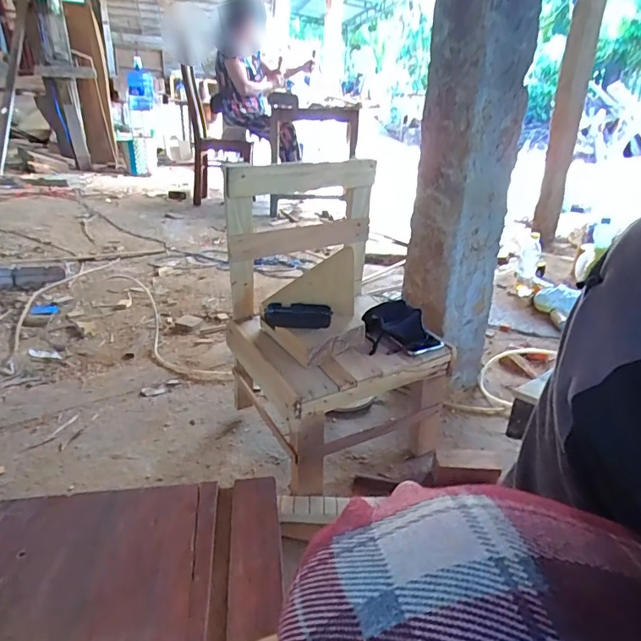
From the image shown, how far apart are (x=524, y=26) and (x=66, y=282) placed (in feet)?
5.72

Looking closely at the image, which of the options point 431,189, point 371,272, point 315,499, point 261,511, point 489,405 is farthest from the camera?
point 371,272

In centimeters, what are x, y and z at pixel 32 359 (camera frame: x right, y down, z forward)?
(-78.6, 10.7, 130.3)

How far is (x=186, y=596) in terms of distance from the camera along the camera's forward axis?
1.532 feet

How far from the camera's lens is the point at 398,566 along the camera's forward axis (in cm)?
15.2

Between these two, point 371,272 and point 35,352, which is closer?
point 35,352

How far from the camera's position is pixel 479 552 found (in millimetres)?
148

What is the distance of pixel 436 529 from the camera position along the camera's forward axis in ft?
0.52

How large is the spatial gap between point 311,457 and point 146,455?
360 mm

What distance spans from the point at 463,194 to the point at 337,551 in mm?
886

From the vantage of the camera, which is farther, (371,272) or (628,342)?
(371,272)

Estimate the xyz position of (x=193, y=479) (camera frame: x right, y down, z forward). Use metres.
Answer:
(-0.236, 0.295, 0.885)

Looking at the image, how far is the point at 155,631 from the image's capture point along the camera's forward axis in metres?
0.43

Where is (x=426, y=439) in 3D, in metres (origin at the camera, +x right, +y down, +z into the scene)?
(0.220, 0.246, 0.990)

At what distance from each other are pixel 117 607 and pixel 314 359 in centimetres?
43.1

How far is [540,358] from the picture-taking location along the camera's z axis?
1310mm

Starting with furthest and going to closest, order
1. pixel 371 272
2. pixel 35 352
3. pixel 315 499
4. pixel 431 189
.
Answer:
pixel 371 272
pixel 35 352
pixel 431 189
pixel 315 499

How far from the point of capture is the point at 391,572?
5.96 inches

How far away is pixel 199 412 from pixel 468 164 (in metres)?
0.77

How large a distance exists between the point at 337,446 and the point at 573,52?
2.48m

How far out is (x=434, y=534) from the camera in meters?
0.16

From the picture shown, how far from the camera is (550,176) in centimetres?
257.2
